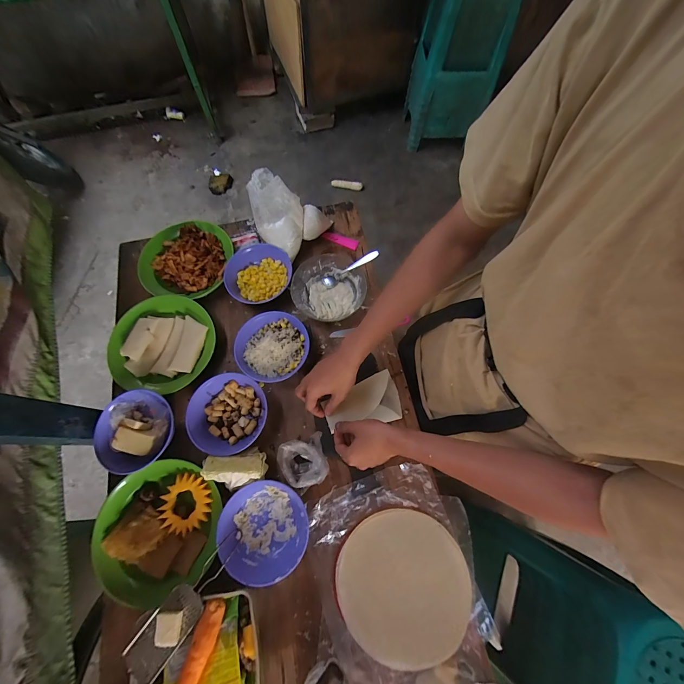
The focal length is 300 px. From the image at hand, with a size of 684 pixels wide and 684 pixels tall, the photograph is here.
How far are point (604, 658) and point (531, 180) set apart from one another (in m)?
0.81

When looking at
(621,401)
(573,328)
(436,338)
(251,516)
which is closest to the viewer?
(621,401)

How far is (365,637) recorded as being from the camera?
1.542 ft

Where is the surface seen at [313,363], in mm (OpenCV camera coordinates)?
(-61, 46, 654)

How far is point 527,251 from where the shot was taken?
10.48 inches

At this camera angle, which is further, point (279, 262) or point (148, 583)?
point (279, 262)

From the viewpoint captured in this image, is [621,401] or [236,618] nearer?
[621,401]

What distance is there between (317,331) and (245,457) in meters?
0.29

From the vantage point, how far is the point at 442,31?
1564 mm

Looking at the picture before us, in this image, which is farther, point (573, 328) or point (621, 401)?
point (573, 328)

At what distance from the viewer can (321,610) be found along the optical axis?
0.50m

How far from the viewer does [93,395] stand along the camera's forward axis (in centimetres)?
165.9

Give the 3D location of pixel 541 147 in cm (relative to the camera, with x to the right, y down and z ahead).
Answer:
(16.9, -16.5, 25.6)

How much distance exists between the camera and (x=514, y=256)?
28.2cm

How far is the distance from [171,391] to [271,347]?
21.7cm

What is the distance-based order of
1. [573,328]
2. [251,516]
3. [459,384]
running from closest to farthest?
[573,328] < [459,384] < [251,516]

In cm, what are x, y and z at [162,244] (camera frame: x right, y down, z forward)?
(-45.9, -24.8, 77.3)

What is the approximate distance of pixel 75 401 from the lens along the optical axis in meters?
1.61

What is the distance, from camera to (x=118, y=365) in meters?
0.64

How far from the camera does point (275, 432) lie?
0.60m

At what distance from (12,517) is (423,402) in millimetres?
947

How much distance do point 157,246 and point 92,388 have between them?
4.466ft

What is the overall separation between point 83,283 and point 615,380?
2915 millimetres
